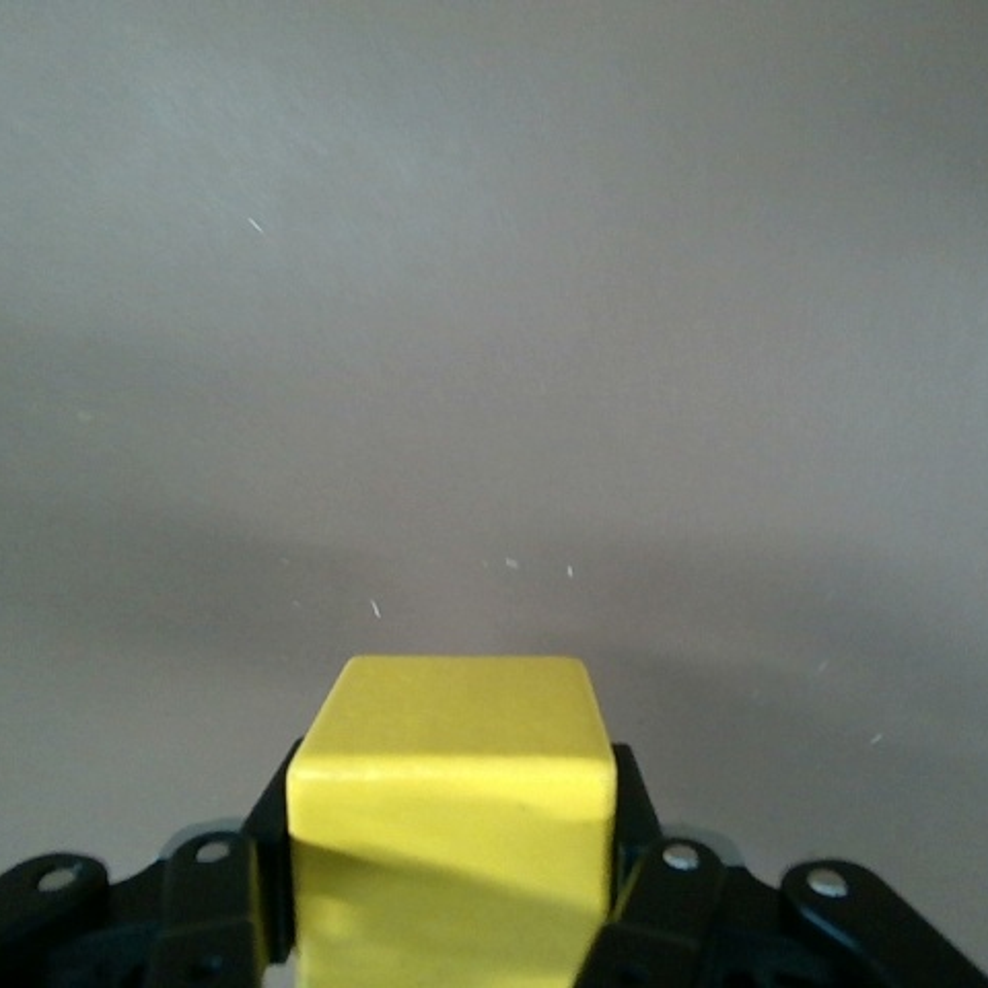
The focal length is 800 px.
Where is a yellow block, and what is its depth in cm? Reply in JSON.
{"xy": [455, 781], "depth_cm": 11.9}
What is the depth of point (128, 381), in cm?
28.8
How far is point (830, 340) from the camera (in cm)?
27.1
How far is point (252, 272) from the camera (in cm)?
27.8
